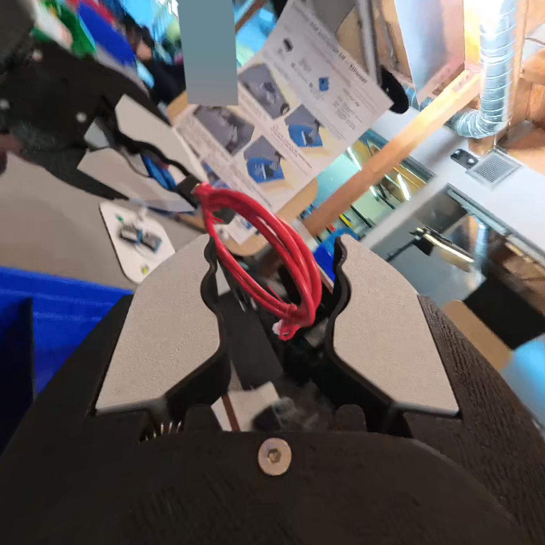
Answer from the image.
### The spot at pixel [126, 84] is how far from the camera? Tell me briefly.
I'd estimate 21.7 centimeters.

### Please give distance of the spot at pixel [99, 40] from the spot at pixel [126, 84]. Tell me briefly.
My estimate is 171.6 centimeters.

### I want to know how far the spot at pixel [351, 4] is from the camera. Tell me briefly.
The camera is 50.1 centimeters from the spot at pixel [351, 4].

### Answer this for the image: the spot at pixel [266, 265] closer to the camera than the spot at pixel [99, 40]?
no

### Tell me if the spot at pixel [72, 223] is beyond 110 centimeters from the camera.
no

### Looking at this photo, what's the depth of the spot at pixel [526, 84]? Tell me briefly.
Around 285.3 centimeters.

